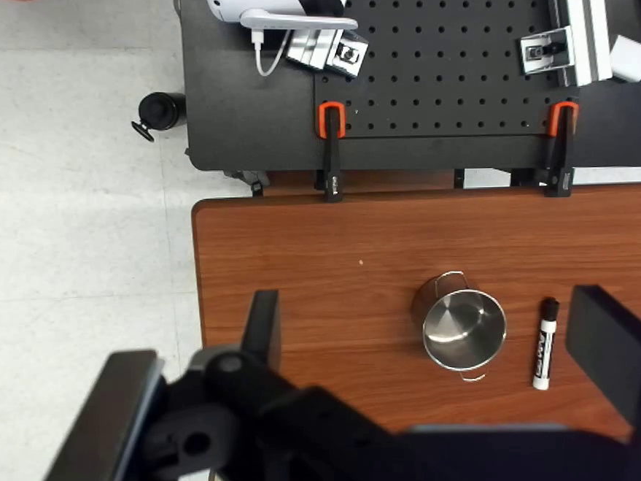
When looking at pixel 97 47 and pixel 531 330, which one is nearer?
pixel 531 330

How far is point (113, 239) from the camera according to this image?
1391 mm

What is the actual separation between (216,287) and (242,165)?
5.82 inches

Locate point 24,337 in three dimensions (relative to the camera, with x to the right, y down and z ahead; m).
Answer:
(-0.782, 0.257, 1.437)

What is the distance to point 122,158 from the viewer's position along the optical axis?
1338 millimetres

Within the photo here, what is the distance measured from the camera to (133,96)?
130.0 centimetres

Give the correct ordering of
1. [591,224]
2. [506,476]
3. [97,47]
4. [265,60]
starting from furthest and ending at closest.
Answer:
[97,47] → [591,224] → [265,60] → [506,476]

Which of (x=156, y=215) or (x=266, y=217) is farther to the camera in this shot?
(x=156, y=215)

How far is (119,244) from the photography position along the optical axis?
4.578 ft

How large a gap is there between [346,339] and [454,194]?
0.224m

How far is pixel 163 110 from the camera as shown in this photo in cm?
109.3

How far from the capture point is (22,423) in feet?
4.915

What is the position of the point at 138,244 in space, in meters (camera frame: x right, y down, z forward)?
(-0.469, 0.010, 1.398)

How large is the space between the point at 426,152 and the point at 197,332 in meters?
1.030

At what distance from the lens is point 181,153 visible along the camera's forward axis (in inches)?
52.87

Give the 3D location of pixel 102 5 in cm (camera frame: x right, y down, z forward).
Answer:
(-49.7, -53.6, 124.2)

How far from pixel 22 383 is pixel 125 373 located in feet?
5.256

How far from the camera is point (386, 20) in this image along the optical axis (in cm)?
58.6

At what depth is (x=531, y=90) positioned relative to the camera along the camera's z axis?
0.616 m

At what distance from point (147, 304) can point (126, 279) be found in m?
0.088

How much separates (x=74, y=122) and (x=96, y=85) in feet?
0.355

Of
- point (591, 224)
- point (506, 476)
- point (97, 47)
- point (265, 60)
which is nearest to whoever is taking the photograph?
point (506, 476)

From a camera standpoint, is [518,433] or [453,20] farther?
[453,20]
